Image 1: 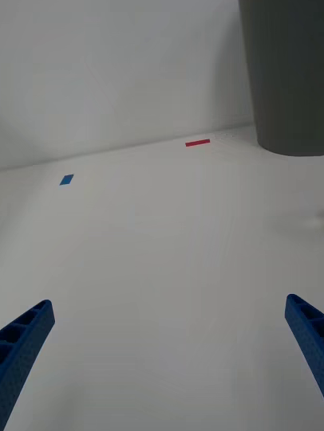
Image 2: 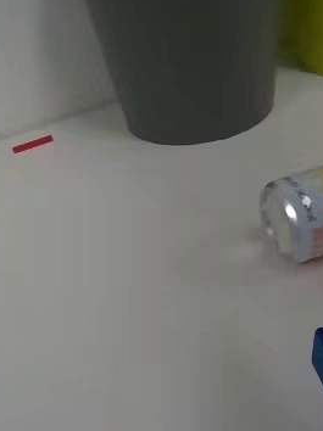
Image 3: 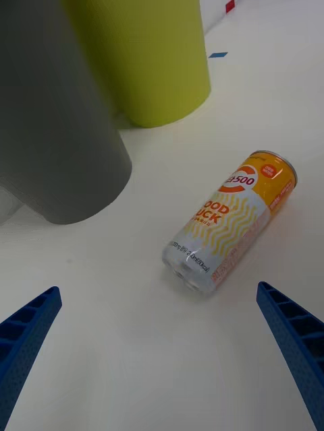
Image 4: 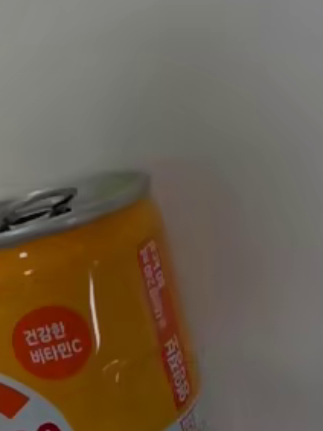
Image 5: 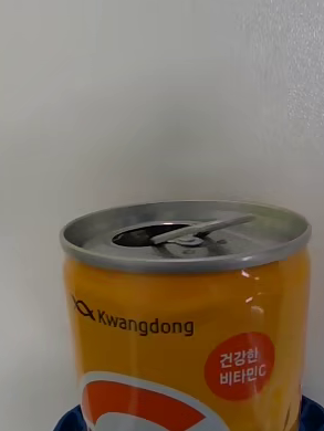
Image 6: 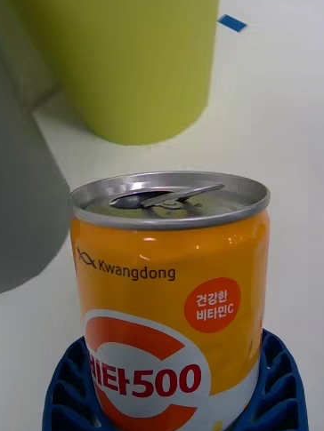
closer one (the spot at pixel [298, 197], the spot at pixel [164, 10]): the spot at pixel [164, 10]
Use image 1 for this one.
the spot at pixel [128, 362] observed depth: 9.7 in
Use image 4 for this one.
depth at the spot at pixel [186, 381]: 4.7 in
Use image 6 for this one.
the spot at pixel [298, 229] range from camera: 12.8 in
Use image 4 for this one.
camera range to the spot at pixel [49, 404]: 4.1 in
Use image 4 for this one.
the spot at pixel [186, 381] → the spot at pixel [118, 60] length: 2.9 in
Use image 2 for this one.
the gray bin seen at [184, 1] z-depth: 14.8 in
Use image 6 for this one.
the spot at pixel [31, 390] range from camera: 11.4 in
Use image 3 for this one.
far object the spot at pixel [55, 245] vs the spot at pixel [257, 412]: the spot at pixel [55, 245]
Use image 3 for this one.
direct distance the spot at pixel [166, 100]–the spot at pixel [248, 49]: 9.4 in
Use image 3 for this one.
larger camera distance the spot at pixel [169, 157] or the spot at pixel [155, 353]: the spot at pixel [169, 157]
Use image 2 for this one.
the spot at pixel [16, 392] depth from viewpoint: 10.2 in
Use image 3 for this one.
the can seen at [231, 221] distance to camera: 8.3 in
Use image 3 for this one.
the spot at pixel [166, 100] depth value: 15.9 in
